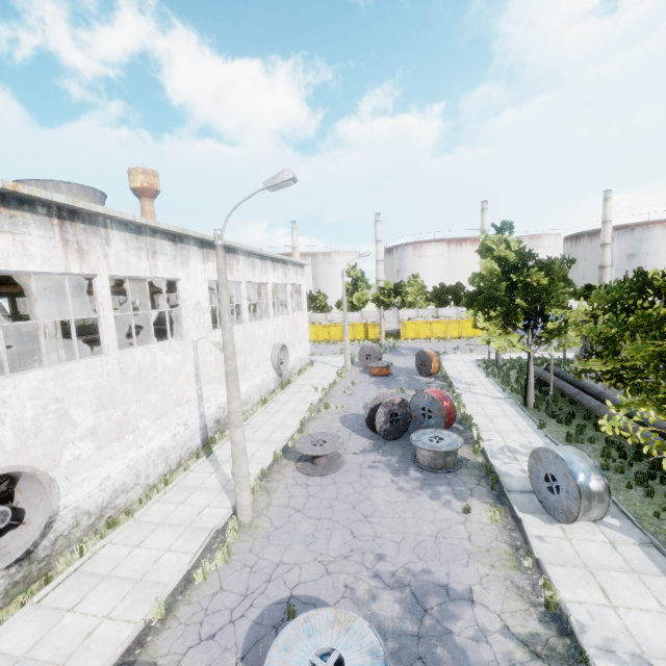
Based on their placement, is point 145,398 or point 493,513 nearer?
point 493,513

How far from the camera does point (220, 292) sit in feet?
31.8

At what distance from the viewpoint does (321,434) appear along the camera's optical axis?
1463 centimetres

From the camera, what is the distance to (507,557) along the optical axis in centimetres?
859

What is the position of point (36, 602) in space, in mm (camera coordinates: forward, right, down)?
(8023, -7133, 6481)

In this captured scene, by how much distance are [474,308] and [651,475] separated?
9.89 meters

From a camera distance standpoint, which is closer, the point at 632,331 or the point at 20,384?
the point at 632,331

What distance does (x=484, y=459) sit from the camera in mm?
13445

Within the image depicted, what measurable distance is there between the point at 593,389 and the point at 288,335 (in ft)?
66.9

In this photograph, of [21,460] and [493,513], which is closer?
[21,460]

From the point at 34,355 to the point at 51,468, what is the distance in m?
22.5

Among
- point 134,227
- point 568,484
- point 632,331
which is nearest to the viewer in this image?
point 632,331

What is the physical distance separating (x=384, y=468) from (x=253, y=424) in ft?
27.7

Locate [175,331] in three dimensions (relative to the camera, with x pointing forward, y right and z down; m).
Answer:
(36.47, -17.27, -0.17)

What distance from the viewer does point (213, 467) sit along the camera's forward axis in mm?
14016

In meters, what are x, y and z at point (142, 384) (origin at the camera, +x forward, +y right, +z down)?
(12.28, -7.04, 1.90)

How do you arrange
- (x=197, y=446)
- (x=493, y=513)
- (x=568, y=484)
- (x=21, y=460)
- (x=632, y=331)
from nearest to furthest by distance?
(x=632, y=331) → (x=21, y=460) → (x=568, y=484) → (x=493, y=513) → (x=197, y=446)

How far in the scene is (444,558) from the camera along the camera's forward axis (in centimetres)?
867

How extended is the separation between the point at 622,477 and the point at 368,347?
20.0 m

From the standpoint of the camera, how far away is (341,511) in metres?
10.8

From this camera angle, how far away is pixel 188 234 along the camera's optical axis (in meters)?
14.6

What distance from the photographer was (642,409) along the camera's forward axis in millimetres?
7859

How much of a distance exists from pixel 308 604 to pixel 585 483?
7.77m
